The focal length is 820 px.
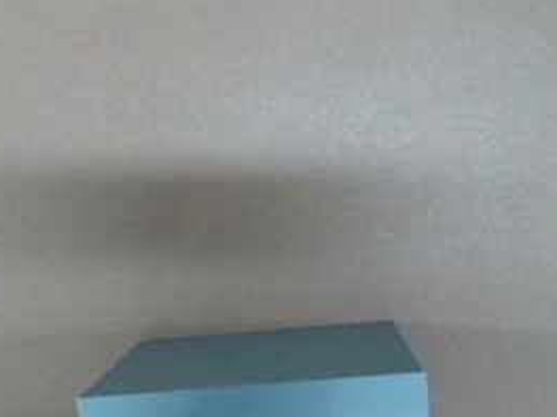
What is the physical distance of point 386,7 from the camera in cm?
28.1

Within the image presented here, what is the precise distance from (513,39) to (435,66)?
0.028m

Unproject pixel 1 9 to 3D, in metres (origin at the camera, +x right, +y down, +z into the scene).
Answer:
(-0.094, -0.067, 0.285)

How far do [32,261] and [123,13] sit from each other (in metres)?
0.090

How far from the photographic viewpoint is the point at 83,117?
0.284m

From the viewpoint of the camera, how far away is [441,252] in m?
0.282

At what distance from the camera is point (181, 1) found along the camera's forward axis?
0.283 metres

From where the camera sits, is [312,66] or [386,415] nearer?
[386,415]

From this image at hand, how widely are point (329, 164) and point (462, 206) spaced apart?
48 mm

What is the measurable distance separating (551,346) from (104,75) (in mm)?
180

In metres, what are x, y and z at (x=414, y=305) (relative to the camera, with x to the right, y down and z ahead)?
(0.047, 0.034, 0.282)

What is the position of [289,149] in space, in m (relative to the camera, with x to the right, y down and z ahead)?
(0.004, -0.020, 0.283)

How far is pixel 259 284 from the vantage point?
284 mm

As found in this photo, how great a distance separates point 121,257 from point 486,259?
0.414 ft

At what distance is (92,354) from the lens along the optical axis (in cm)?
28.6

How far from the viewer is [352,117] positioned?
0.925 feet

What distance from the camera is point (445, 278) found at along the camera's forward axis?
28.2 centimetres

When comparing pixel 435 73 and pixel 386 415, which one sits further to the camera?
pixel 435 73

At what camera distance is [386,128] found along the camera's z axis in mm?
281

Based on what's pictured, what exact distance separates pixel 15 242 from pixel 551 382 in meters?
0.194
